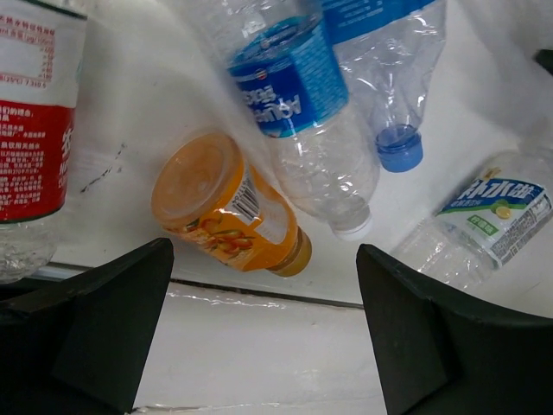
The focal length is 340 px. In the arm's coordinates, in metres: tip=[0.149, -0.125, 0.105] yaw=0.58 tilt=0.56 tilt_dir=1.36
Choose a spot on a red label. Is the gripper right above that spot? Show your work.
Red label: pixel (35, 131)
Where the gripper would land: (243, 220)
Gap right in the picture: about -0.079 m
Gap up in the picture: about 0.049 m
Picture right, in the arm's axes = (cos(yaw), sin(yaw)) = (cos(0.58), sin(0.58)) = (0.836, 0.548)
Picture up, in the arm's axes = (-sin(yaw), cos(yaw)) = (-0.548, 0.836)
Move = gap right * picture right + gap up * picture up = -0.079 * (0.836, 0.548) + 0.049 * (-0.548, 0.836) = (-0.093, -0.002) m
New position = tip + move = (0.149, -0.125) + (-0.093, -0.002) = (0.056, -0.127) m
Length of the move = sqrt((-0.093)^2 + (-0.002)^2) = 0.093 m
Lined up (within 0.02 m)? 0.093 >= 0.02, so no
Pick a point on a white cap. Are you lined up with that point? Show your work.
White cap: pixel (356, 233)
Where the gripper would land: (243, 220)
Gap right in the picture: about 0.092 m
Gap up in the picture: about -0.046 m
Picture right, in the arm's axes = (cos(yaw), sin(yaw)) = (cos(0.58), sin(0.58)) = (0.836, 0.548)
Picture up, in the arm's axes = (-sin(yaw), cos(yaw)) = (-0.548, 0.836)
Move = gap right * picture right + gap up * picture up = 0.092 * (0.836, 0.548) + (-0.046) * (-0.548, 0.836) = (0.102, 0.012) m
New position = tip + move = (0.149, -0.125) + (0.102, 0.012) = (0.251, -0.113) m
Length of the move = sqrt(0.102^2 + 0.012^2) = 0.103 m
Lined up (within 0.02 m)? 0.103 >= 0.02, so no
